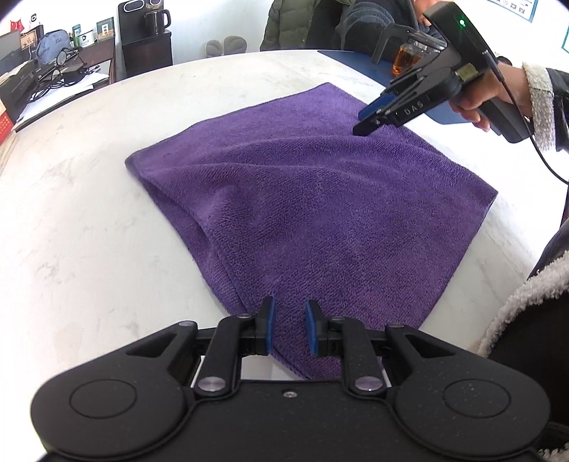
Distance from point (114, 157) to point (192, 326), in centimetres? 23.7
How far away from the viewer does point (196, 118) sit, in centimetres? 27.6
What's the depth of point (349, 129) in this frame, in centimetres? 28.6
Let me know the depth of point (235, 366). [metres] 0.068
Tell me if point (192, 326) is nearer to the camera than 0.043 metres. No.
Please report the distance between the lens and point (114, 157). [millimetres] 227
